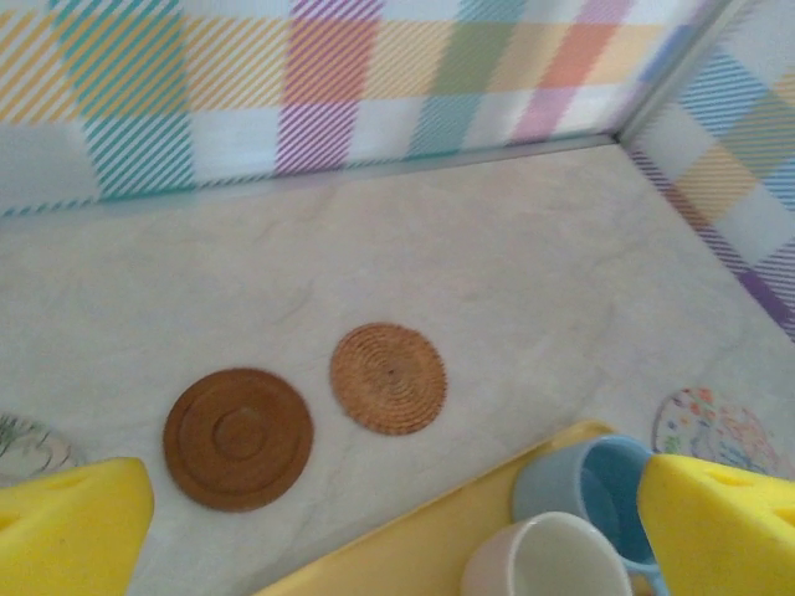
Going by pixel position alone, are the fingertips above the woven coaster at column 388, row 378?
no
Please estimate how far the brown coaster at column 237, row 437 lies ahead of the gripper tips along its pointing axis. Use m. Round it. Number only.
0.22
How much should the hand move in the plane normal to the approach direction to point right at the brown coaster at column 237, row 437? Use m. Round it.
0.12 left; 0.18 down
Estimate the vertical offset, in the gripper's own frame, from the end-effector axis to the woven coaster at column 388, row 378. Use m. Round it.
0.18 down
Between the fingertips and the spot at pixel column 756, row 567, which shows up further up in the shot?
the fingertips
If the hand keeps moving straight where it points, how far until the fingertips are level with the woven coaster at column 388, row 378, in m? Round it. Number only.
0.29
